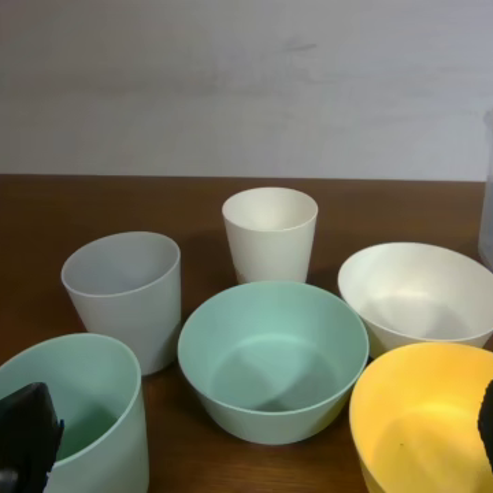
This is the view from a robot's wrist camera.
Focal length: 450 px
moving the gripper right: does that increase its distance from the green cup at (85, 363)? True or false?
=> True
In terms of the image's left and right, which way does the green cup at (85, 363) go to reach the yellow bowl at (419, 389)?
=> Right
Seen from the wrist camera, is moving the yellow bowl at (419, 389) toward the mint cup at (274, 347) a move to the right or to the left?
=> Left
